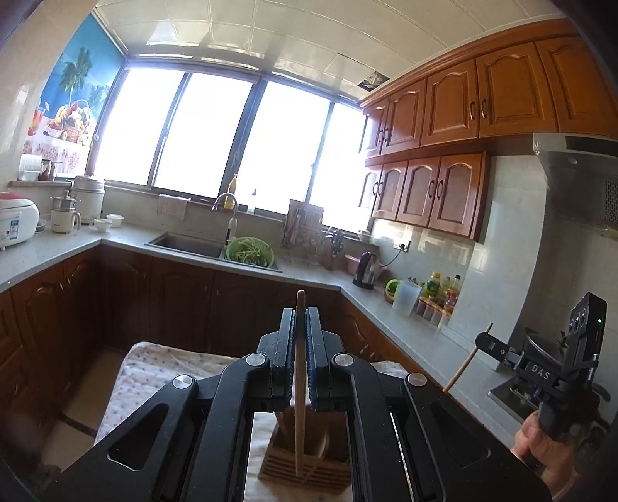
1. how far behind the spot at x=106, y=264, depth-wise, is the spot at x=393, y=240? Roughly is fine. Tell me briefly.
About 3 feet further away.
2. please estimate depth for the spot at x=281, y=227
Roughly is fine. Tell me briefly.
Its depth is about 6 feet.
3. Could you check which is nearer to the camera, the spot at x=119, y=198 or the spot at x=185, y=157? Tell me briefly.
Looks like the spot at x=119, y=198.
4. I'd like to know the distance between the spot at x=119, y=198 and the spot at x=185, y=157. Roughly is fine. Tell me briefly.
2 feet or so.
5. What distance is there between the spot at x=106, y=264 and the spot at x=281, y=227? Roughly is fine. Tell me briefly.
Just about 4 feet.
